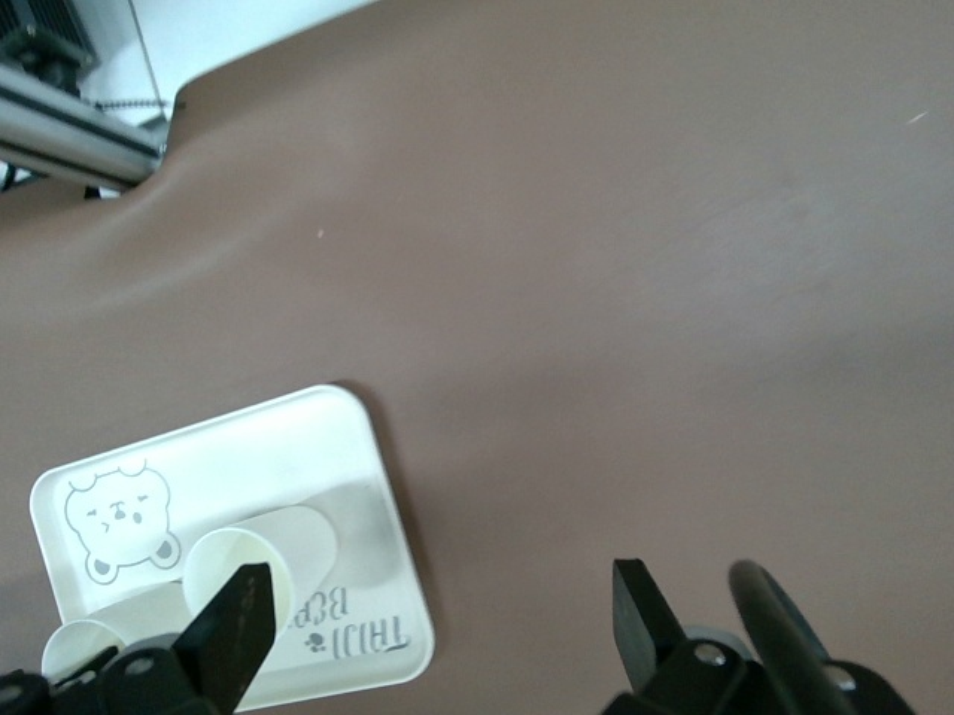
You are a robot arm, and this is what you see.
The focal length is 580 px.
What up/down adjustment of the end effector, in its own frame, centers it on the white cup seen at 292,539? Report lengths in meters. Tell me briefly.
Go 0.079m down.
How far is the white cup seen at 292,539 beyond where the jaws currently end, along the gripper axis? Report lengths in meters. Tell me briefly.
I'd say 0.197m.
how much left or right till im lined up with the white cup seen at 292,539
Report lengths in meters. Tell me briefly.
Looks like 0.107m left.
